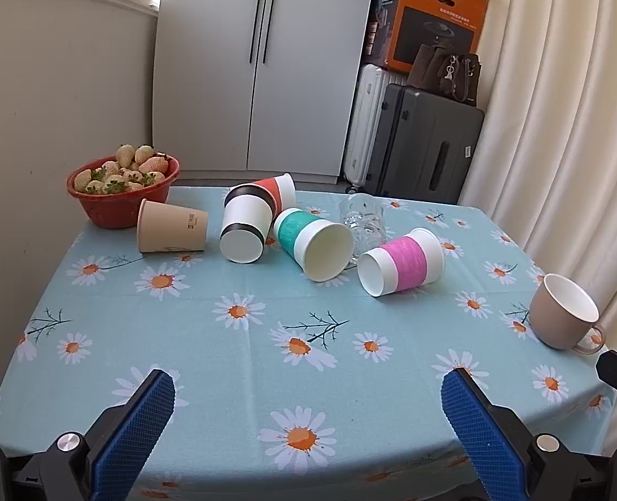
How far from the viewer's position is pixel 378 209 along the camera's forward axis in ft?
1.514

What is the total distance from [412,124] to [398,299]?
3.401 feet

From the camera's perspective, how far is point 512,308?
0.418 metres

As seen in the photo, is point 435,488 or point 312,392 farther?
point 435,488

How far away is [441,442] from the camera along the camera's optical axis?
9.45 inches

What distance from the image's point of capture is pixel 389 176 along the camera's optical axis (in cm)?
139.4

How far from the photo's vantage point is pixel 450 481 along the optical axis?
0.337 meters

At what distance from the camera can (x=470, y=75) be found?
115.7cm

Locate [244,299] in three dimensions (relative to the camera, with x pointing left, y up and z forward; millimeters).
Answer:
(71, -54, 364)

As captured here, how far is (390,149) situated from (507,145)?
0.506 metres

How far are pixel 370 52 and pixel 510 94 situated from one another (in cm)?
71.5

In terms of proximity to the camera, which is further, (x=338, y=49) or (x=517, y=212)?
(x=338, y=49)

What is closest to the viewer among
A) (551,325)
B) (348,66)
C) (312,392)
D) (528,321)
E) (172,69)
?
(312,392)

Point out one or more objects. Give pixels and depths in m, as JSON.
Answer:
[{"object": "pink cup", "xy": [401, 265], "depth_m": 0.375}, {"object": "blue daisy cloth", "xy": [255, 351], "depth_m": 0.304}, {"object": "teal cup", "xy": [314, 243], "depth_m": 0.379}, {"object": "beige mug", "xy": [564, 313], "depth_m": 0.319}, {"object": "cabinet", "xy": [265, 43], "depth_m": 1.372}, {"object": "black-and-white cup", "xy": [245, 229], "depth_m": 0.388}]

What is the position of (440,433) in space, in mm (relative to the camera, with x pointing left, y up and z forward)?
(-118, -159, 248)

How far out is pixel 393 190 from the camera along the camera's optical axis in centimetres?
139.1

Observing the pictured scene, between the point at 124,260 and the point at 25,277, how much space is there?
465 millimetres

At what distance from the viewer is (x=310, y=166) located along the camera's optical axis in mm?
1784
